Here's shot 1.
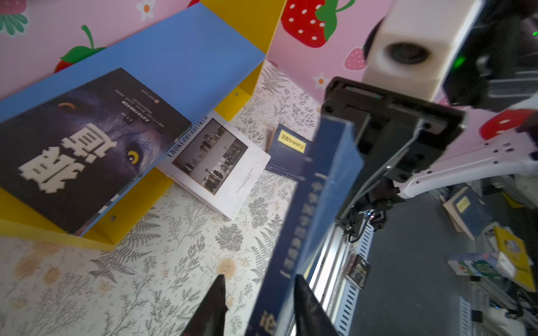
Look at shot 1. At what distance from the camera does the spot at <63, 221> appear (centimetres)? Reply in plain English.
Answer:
Depth: 22.0 cm.
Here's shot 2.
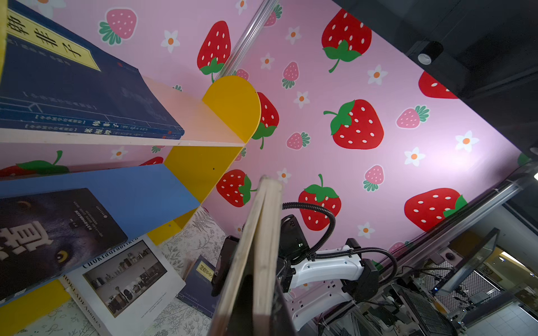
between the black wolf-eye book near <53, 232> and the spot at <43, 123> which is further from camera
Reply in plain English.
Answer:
It would be the black wolf-eye book near <53, 232>.
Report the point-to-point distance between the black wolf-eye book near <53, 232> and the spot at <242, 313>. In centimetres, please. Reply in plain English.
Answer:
I get 43.1 cm.
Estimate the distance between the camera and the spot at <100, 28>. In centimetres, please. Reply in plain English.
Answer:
Approximately 43.4 cm.
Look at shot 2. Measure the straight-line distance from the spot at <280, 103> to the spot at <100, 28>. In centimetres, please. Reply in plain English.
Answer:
About 57.3 cm, straight-line.
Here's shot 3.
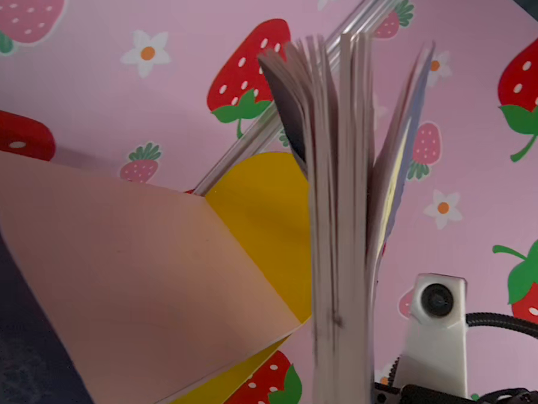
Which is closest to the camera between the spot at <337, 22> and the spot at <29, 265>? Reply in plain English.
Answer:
The spot at <29, 265> is the nearer one.
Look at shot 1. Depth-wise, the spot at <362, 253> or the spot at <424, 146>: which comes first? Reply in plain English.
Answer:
The spot at <424, 146>, I think.
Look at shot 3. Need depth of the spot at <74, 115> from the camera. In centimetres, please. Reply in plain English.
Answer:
56.4 cm, roughly.
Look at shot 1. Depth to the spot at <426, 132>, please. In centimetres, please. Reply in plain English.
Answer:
It's roughly 14.6 cm from the lens.
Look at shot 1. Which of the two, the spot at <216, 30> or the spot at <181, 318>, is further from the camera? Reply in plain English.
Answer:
Looks like the spot at <216, 30>.
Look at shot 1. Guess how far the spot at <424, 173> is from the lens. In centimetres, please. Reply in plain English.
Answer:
The spot at <424, 173> sits about 40.3 cm away.
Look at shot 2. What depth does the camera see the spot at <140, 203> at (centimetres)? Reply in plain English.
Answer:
Roughly 49.4 cm.
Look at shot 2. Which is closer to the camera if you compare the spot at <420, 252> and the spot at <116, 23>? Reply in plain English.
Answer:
The spot at <116, 23>.
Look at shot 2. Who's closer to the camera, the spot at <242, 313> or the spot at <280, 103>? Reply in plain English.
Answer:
The spot at <242, 313> is nearer.
